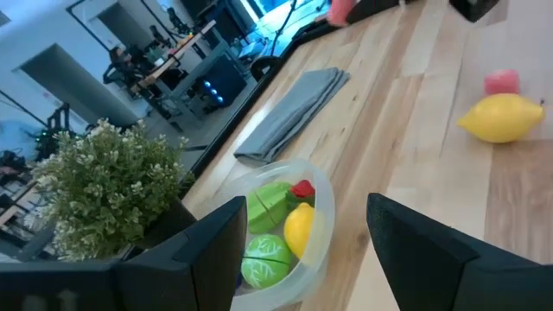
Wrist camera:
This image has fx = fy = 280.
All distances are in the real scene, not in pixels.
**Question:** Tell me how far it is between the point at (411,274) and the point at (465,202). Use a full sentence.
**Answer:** The point at (411,274) and the point at (465,202) sit about 8.2 inches from each other.

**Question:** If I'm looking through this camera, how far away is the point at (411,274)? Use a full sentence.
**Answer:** The estimated depth of the point at (411,274) from the camera is 3.0 inches.

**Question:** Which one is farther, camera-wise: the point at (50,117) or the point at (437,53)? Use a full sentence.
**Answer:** Of the two, the point at (50,117) and the point at (437,53), the farther is the point at (50,117).

